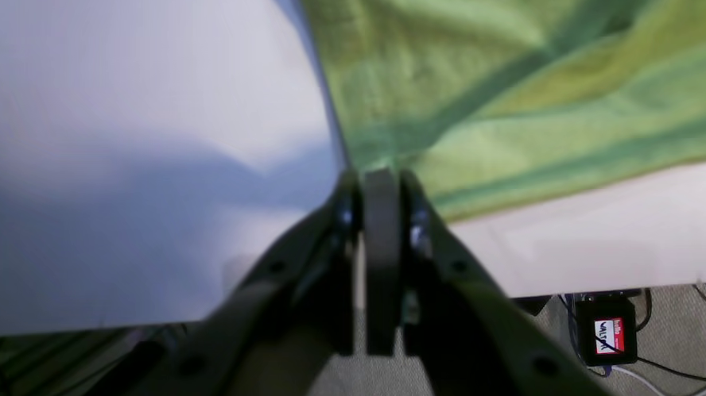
(1) the depth at point (494,201) (cm)? Reply in plain English.
Solution: It's 17.0 cm away.
(2) Which is closer to the camera if you compare point (603,32) and point (102,83)? Reply in plain English.
Solution: That's point (603,32).
(3) Find the depth of point (224,159). Report lengths in cm. Reply in plain English.
Solution: 18.9 cm.
(4) From the viewpoint of this shot, is point (485,308) under 5 cm away?
Solution: No
(5) How far off is point (494,201) from point (224,159) (cm)? Reply in plain English.
Solution: Close to 11.4 cm.
(6) Tell me the distance between the camera and point (310,55). Report lengths in cm. Reply in plain English.
Solution: Estimated at 17.4 cm.
(7) I'd like to know the distance between point (359,24) and point (310,55). Report lengths in cm. Reply in plain English.
Solution: ~2.3 cm
(8) what is distance of point (359,24) to the camera
Report lengths in cm. Reply in plain English.
Solution: That's 16.4 cm.
